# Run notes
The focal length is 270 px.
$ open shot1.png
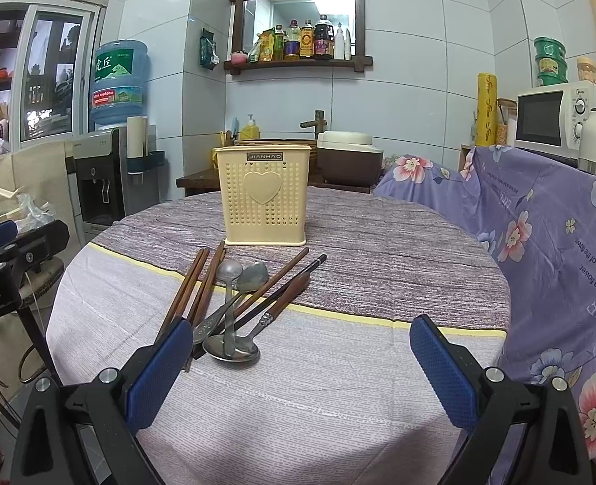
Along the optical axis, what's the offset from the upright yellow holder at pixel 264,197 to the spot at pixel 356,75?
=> 75.0 cm
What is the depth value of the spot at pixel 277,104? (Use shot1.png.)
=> 129.5 cm
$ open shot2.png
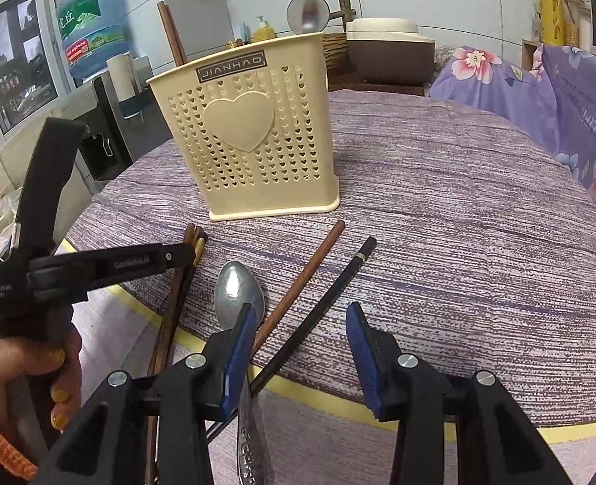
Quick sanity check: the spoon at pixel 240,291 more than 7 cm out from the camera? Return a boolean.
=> True
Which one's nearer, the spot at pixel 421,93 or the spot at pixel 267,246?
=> The spot at pixel 267,246
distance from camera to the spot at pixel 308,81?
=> 16.4 cm
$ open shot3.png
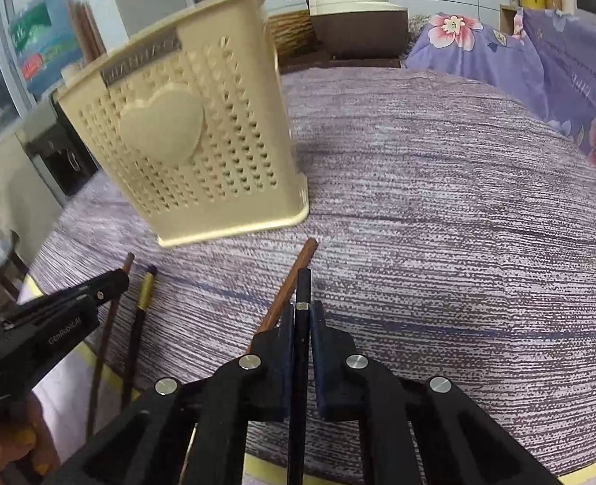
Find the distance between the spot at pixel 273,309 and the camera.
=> 14.9 cm
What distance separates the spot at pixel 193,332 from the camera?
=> 15.4 cm
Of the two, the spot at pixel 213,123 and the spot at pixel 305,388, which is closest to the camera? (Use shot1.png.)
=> The spot at pixel 305,388
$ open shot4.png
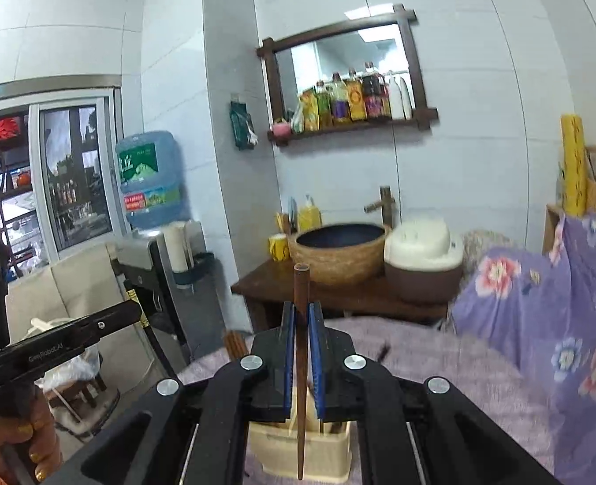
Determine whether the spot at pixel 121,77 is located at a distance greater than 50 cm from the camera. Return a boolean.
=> True
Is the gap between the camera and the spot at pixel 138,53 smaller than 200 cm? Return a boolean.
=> True
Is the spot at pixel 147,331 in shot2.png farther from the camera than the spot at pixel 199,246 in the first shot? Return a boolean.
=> False
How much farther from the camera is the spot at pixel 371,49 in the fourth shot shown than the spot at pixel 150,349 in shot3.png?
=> 77.9 cm
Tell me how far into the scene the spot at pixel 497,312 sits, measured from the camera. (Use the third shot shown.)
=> 11.8 cm
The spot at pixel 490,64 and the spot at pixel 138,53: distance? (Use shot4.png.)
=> 169.2 cm
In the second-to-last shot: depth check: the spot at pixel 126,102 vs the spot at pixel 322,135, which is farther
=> The spot at pixel 322,135
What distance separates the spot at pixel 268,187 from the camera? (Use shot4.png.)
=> 127.9 cm
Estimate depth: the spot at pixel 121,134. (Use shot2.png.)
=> 75.8 cm
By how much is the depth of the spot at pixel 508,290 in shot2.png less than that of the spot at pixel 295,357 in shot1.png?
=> 7.0 cm
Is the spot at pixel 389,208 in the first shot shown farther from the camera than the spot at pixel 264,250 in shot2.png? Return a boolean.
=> True
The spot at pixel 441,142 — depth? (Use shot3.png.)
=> 22.6 cm
